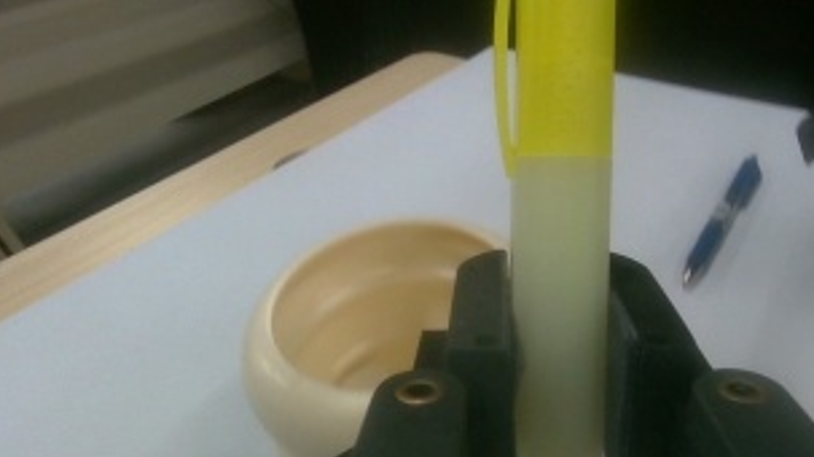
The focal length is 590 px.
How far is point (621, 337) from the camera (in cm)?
8.2
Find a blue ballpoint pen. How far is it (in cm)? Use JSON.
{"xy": [745, 178], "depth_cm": 38.8}
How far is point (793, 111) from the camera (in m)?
0.477
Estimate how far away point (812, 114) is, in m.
0.291
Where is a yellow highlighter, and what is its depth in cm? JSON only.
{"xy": [557, 125], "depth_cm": 8.6}
